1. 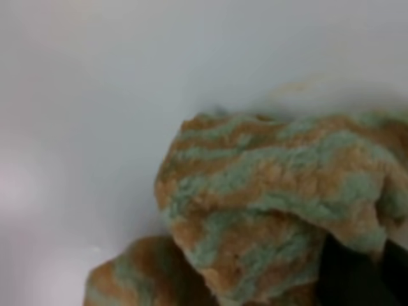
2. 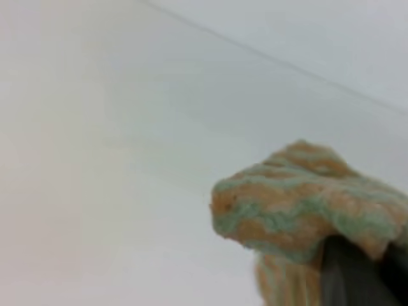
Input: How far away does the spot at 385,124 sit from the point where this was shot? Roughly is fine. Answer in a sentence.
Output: The estimated depth of the spot at 385,124 from the camera is 48 centimetres.
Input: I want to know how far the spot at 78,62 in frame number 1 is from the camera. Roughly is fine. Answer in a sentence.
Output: Relative to the camera, the spot at 78,62 in frame number 1 sits at a depth of 14 centimetres.
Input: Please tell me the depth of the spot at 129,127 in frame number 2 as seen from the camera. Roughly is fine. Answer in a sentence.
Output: Judging by eye, the spot at 129,127 in frame number 2 is 44 centimetres from the camera.
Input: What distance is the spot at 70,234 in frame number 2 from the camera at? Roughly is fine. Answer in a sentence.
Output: The scene depth at the spot at 70,234 in frame number 2 is 38 centimetres.
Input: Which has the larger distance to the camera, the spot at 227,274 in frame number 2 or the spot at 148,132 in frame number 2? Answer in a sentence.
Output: Out of the spot at 227,274 in frame number 2 and the spot at 148,132 in frame number 2, the one further from the camera is the spot at 148,132 in frame number 2.
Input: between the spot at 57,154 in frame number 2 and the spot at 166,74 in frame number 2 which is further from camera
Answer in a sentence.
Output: Ranking the spot at 57,154 in frame number 2 and the spot at 166,74 in frame number 2 by depth, the farther comes out as the spot at 166,74 in frame number 2.
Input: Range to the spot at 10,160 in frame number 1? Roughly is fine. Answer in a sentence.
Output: Along the camera's viewing axis, the spot at 10,160 in frame number 1 is 15 centimetres out.
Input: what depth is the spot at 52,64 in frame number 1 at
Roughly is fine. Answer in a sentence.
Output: Relative to the camera, the spot at 52,64 in frame number 1 sits at a depth of 14 centimetres.
